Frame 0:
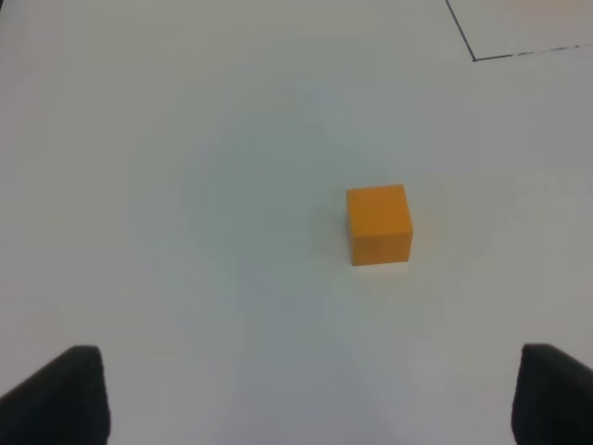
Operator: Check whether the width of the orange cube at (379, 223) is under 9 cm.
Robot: yep
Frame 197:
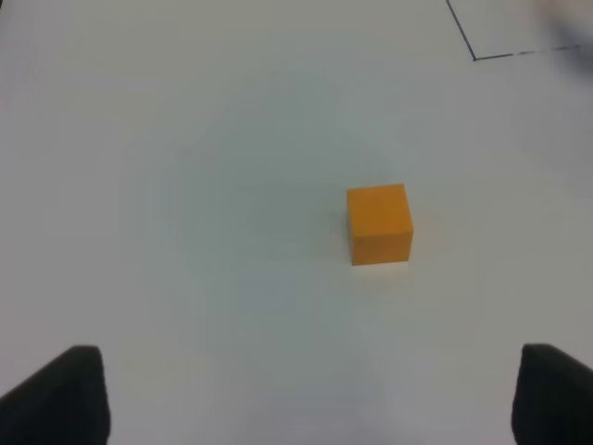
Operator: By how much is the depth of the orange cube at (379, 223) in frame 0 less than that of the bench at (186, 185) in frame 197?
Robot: 7.6 cm
